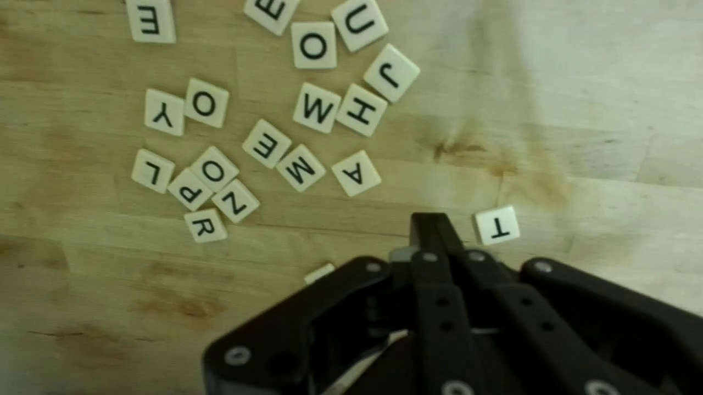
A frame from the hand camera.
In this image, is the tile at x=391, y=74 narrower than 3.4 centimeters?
yep

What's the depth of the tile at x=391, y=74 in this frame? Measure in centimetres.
18 centimeters

